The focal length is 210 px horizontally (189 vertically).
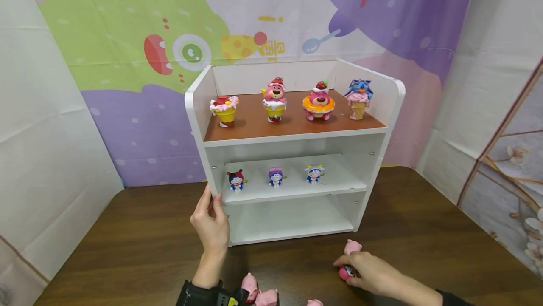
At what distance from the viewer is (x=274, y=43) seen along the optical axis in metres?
0.489

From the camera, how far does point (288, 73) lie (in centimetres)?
52.4

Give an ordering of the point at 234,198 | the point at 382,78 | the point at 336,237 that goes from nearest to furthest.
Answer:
the point at 382,78, the point at 234,198, the point at 336,237

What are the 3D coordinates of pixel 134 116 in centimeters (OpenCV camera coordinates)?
(-35.8, -10.5, 54.8)

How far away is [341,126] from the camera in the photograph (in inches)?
14.78

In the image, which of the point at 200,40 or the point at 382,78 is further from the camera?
the point at 200,40

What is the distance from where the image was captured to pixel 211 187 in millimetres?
386

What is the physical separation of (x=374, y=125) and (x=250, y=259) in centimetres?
41.0

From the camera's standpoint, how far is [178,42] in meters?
0.458

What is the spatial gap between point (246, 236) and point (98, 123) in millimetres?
496

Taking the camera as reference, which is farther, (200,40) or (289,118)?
(200,40)

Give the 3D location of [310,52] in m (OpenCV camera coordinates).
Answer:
(0.086, -0.268, 0.508)

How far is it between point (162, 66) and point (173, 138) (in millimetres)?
211

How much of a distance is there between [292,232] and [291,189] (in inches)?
5.94

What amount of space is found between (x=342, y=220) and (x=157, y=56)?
0.611 metres

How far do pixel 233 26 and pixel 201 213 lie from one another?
1.385 feet

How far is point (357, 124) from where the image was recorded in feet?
1.240

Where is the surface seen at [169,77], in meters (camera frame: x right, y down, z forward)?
(-0.245, -0.198, 0.499)

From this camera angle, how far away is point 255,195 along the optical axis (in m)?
0.427

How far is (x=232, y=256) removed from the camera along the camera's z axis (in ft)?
1.614

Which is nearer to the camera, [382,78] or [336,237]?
[382,78]

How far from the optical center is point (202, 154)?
33.6cm

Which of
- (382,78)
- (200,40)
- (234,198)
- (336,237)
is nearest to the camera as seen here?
(382,78)
